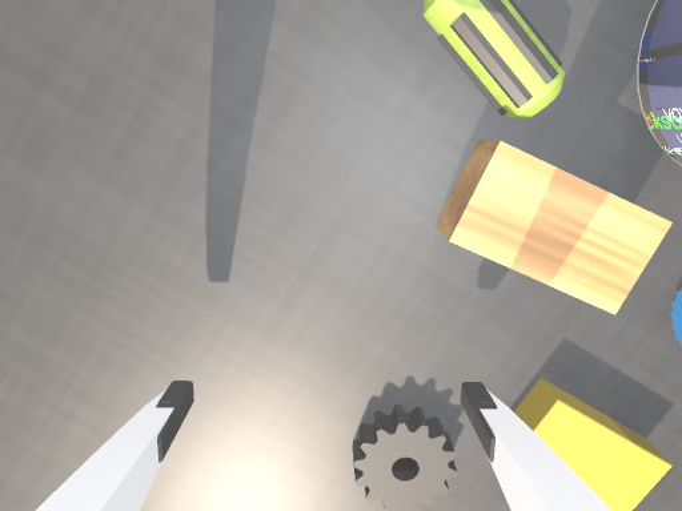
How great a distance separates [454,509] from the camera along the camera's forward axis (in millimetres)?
185

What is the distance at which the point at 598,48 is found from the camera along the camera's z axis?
0.473 ft

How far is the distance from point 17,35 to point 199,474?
0.509ft

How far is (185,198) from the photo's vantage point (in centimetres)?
15.5

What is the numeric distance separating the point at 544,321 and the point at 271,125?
0.111 m

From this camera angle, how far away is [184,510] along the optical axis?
18.4 centimetres

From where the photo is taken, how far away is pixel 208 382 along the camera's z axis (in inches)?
6.72

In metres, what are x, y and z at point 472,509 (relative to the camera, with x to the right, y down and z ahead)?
(0.050, 0.096, 0.185)

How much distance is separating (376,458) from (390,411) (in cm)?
1.7

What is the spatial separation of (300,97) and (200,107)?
0.099 ft

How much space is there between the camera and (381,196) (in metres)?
0.155

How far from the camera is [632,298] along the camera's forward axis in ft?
0.538

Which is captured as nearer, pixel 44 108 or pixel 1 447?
pixel 44 108

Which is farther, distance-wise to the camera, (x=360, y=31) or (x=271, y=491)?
(x=271, y=491)

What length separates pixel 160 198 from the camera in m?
0.155

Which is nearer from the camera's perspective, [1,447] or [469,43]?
[469,43]

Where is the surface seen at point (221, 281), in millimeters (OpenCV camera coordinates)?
(-39, 9, 162)
